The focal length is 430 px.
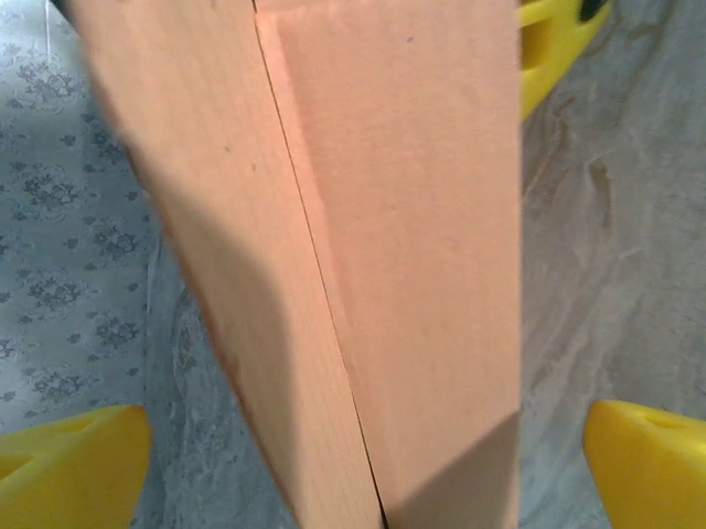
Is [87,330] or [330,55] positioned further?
[87,330]

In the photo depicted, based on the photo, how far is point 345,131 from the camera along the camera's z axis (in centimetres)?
6.7

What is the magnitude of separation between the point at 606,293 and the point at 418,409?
0.096 meters

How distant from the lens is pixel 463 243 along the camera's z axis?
7.9 centimetres

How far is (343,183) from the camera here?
0.232ft

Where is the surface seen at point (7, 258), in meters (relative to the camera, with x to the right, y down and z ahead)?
(-0.380, -0.007, 0.462)

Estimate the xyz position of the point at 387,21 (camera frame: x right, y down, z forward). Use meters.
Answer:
(0.004, -0.034, 0.060)

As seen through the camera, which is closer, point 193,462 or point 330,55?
point 330,55

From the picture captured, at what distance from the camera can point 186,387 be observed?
46.4 centimetres

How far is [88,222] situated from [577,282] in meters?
0.530

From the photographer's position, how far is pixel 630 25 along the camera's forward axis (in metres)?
0.142

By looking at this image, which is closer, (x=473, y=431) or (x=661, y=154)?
(x=473, y=431)

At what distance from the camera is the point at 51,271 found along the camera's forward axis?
1.610 feet

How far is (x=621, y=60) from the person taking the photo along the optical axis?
14.4 centimetres

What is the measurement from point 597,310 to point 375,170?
12.2cm

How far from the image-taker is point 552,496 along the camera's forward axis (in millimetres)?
170

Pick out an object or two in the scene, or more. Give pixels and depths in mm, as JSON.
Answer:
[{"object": "paper box", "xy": [408, 254], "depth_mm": 78}]

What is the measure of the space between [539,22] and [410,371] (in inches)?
2.78
